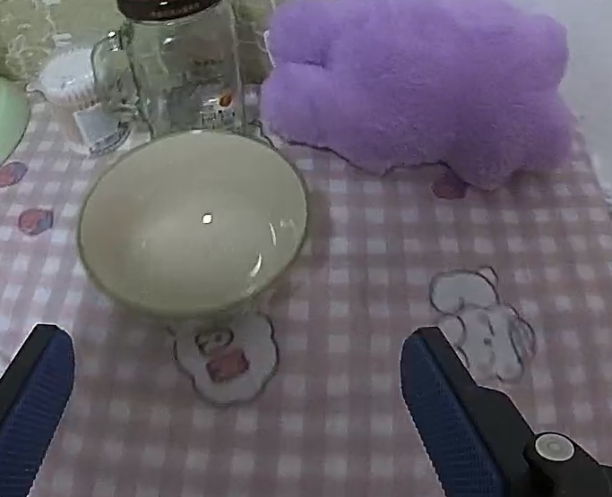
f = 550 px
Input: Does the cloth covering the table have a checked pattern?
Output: Yes, it does.
Input: Is pixel (510, 174) further back in the scene than pixel (137, 459)? Format: JSON
Output: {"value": true}
Input: Which one is more in the foreground, pixel (457, 490) or pixel (592, 51)? Format: JSON
Output: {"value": "pixel (457, 490)"}
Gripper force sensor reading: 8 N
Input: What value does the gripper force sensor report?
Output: 8 N
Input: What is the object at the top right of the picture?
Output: It is a fluffy purple item that resembles a plush toy or cushion.
Input: Estimate the distance from the camera to the pale bowl at (192, 228). I need it in mm. Format: JSON
Output: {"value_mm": 333}
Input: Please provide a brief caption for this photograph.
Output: Tabletop scene viewed from a robot gripper
